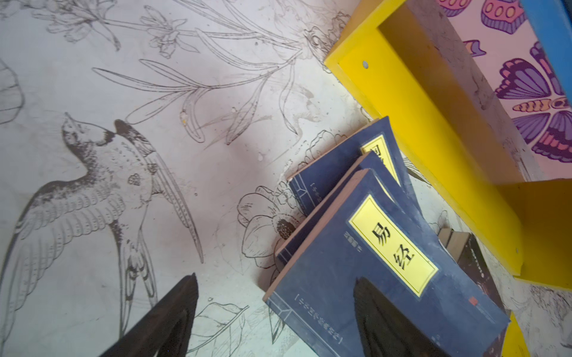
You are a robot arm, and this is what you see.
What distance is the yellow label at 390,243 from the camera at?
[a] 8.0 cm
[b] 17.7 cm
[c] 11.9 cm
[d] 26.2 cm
b
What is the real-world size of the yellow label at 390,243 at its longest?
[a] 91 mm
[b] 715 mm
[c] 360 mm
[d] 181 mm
a
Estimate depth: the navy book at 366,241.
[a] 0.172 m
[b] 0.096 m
a
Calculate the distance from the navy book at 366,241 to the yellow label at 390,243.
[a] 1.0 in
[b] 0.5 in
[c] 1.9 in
a
